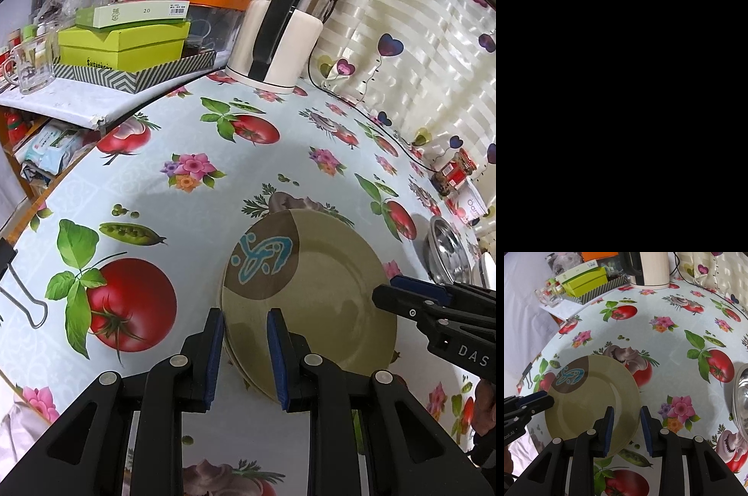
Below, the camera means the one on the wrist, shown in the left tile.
Q: From the camera, how far is the olive plate seen at <313, 275>?
A: About 6.7 inches
Q: From the camera, how far is pixel <308, 195>?
A: About 9.5 inches
Q: From the camera, how far is pixel <250, 256>?
A: About 5.9 inches
Q: From the camera, how far is pixel <393, 244>?
A: About 10.0 inches
